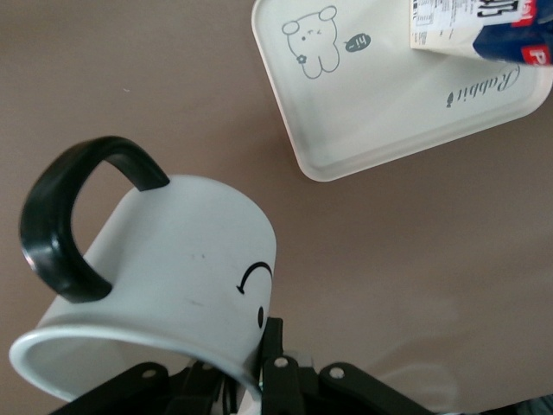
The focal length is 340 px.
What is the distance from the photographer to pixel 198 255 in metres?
0.124

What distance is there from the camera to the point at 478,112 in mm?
401

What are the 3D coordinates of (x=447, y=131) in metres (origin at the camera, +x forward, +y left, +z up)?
(0.409, -0.206, 0.097)

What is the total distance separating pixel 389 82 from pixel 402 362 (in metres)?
0.480

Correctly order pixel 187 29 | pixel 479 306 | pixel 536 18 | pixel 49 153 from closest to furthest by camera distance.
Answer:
pixel 536 18, pixel 187 29, pixel 49 153, pixel 479 306

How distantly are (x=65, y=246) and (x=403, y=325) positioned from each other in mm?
561

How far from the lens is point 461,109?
1.305 ft

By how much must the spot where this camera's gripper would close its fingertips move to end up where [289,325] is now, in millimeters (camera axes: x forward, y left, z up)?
(378, -26, -123)

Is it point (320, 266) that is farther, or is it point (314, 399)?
point (320, 266)

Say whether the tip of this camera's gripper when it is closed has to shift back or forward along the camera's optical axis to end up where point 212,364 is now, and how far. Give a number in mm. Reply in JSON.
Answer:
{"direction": "back", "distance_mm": 52}

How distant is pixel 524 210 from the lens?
1.529ft

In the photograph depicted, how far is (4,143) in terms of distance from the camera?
39.3 cm

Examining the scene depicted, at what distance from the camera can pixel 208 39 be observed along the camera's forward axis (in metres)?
0.354

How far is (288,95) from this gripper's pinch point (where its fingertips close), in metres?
0.292

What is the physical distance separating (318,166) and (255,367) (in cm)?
31.9

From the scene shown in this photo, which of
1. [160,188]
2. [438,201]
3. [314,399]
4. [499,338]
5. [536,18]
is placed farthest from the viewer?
[499,338]

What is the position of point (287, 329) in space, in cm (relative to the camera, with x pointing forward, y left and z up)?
(54.7, -1.3, -19.4)

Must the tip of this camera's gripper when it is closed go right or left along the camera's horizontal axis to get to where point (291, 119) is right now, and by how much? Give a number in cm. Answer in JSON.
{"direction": "right", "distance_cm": 2.5}

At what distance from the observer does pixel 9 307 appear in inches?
19.70

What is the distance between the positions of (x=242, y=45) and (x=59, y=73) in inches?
7.98

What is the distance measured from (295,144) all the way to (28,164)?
1.073ft

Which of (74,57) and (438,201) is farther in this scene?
(438,201)

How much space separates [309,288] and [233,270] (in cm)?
39.6

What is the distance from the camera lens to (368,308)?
0.533 meters

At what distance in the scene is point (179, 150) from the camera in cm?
40.5

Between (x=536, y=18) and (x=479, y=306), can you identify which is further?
(x=479, y=306)

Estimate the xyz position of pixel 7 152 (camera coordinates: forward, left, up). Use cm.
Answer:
(39.8, 32.6, 7.0)
